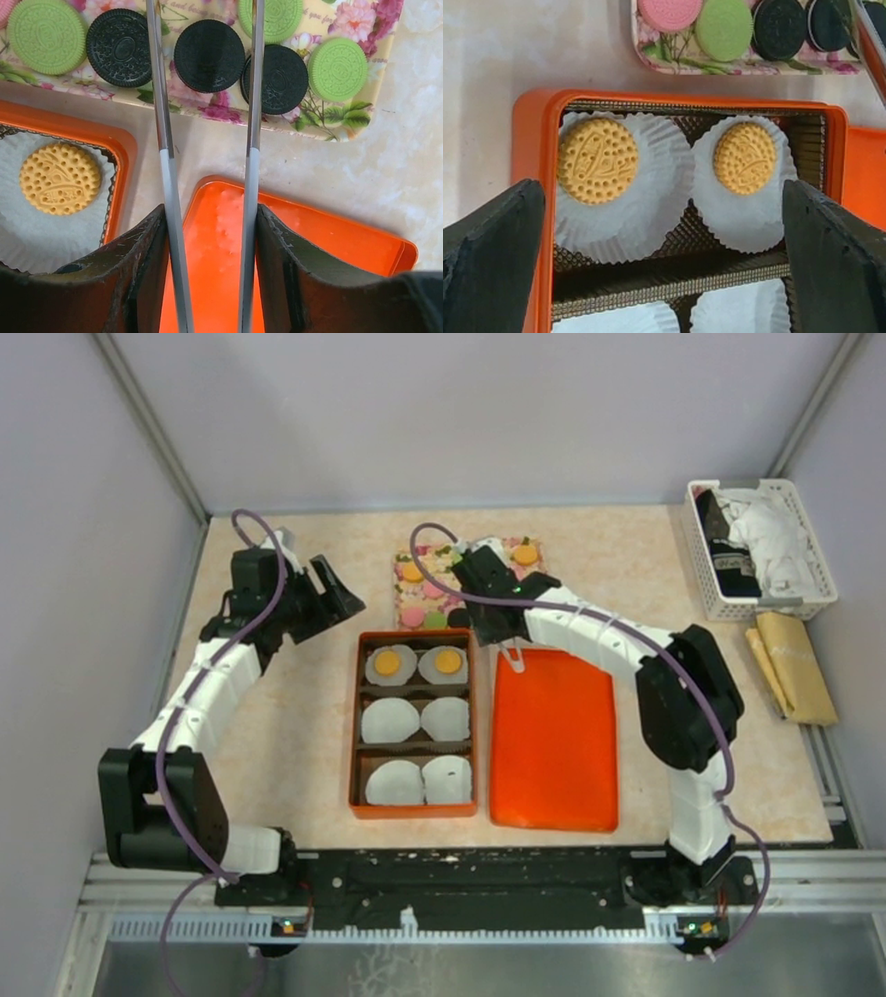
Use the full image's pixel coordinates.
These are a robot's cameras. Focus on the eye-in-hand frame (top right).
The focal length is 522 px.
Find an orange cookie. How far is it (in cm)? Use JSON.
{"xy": [597, 159], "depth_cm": 29.1}
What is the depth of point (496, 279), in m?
0.107
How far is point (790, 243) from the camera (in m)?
0.138
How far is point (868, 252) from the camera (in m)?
0.091
